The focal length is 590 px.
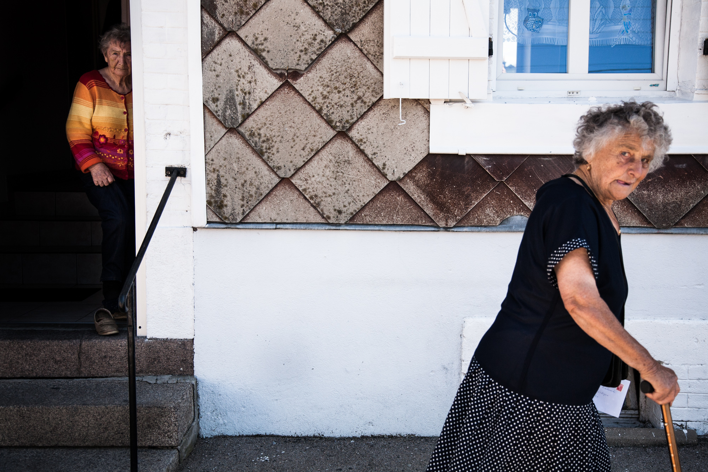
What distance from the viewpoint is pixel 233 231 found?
130 inches

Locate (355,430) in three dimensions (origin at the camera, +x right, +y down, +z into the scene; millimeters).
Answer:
(9, 1128, 3426)

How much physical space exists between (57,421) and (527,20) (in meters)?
3.33

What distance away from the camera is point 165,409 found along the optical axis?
2.96m

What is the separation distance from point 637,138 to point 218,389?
8.36ft

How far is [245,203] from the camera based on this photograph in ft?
10.8

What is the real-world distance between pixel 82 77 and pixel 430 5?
2067 millimetres

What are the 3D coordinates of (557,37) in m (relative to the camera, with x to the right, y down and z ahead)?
(1.16, -1.14, 3.38)

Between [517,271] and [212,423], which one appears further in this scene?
[212,423]

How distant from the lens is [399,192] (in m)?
3.28

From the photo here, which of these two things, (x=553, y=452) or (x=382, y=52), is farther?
(x=382, y=52)

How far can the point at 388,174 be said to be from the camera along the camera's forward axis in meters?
3.26

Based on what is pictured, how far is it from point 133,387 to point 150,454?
1.96ft

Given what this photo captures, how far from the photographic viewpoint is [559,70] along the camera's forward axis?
339cm

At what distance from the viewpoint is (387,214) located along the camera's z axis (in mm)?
3287

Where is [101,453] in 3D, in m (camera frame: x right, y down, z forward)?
(-1.25, 1.08, 2.93)

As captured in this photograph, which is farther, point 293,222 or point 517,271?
point 293,222

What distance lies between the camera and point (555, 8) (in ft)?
11.1

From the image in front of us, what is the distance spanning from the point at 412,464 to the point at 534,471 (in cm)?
138

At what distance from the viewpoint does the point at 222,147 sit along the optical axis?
325cm

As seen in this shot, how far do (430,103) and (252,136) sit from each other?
99cm
